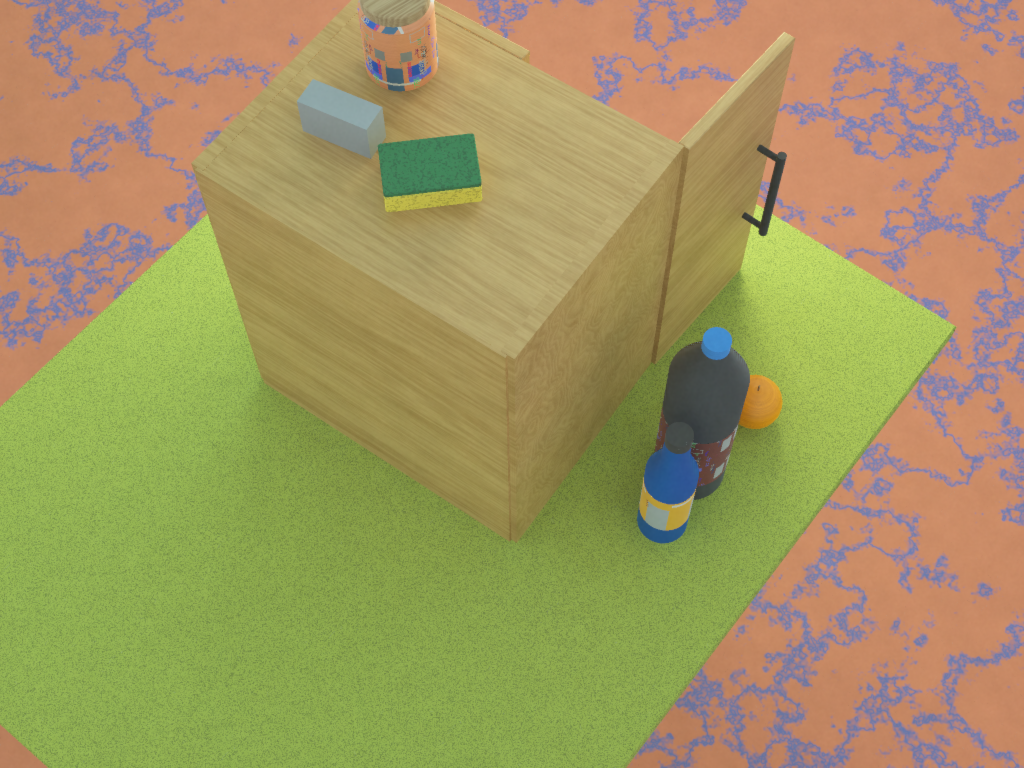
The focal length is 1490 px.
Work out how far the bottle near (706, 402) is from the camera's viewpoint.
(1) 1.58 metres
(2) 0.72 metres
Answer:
1
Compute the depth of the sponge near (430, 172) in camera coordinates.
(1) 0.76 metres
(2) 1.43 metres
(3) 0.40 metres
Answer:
2
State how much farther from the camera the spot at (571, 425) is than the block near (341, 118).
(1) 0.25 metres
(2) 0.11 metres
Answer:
1
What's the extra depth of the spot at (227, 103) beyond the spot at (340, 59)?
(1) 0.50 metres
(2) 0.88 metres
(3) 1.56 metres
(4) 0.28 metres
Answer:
3
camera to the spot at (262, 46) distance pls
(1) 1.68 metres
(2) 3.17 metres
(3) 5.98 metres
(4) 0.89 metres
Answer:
2
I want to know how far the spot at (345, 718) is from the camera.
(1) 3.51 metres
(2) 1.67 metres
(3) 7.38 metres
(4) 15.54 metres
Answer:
2
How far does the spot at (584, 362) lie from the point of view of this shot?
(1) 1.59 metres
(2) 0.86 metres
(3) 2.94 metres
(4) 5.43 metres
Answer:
1
